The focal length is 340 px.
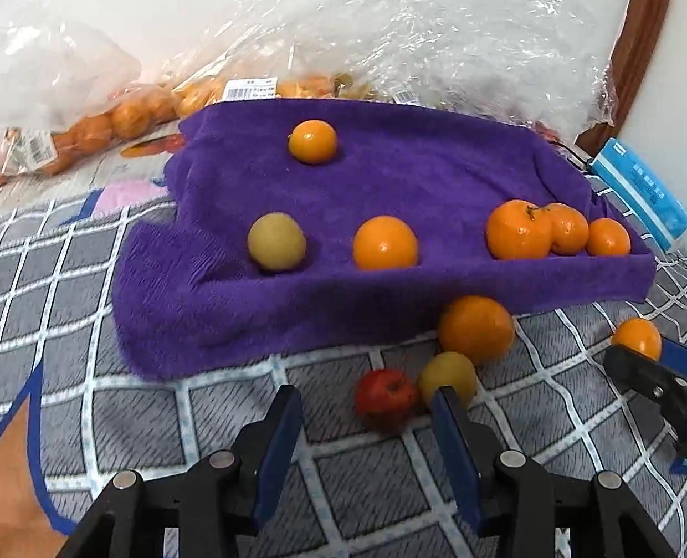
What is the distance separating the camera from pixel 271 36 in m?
0.27

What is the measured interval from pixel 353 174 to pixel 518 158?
0.20 m

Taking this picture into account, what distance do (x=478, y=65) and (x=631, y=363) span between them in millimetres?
304

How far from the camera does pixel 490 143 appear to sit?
12.18 inches

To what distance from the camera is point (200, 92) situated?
0.28 metres

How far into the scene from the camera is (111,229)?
17.7 cm

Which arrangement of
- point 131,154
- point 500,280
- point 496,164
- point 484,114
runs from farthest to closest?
point 484,114
point 496,164
point 131,154
point 500,280

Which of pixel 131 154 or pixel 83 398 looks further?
pixel 131 154

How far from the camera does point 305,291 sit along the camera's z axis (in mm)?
120

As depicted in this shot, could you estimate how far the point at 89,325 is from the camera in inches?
5.09

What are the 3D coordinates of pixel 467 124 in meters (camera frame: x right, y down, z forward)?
(0.119, -0.156, 0.298)

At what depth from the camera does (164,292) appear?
106 mm

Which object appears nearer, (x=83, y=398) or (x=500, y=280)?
(x=83, y=398)

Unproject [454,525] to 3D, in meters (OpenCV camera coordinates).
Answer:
(0.039, 0.089, 0.095)

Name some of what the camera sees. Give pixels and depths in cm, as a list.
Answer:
- red fruit (386, 399): 11.0 cm

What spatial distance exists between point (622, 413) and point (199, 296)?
216 mm

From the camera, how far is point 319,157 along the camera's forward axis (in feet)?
0.77

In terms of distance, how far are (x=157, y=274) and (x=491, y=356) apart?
13.8 centimetres
